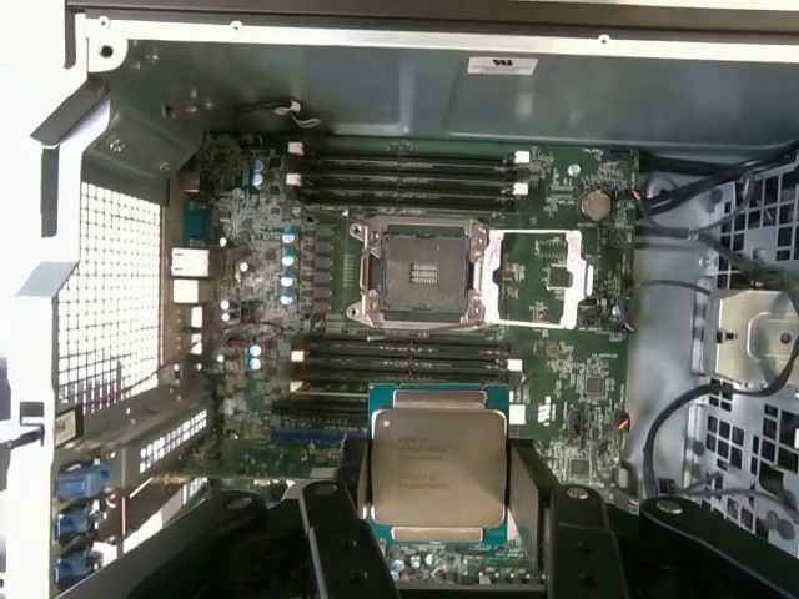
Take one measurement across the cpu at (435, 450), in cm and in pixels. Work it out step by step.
True size ~ 4.9 cm
Endpoints: (434, 540), (436, 387)
Size in the image = sqrt((436 - 434)**2 + (540 - 387)**2) = 153 px
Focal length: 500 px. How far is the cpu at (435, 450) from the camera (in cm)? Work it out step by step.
Depth = focal length * true size / size in the image = 500 * 4.9 / 153 = 16.0 cm
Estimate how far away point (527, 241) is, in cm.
33.7
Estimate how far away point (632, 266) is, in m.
0.34
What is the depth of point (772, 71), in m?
0.22
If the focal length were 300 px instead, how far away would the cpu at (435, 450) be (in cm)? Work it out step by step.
Depth = focal length * true size / size in the image = 300 * 4.9 / 153 = 9.6 cm
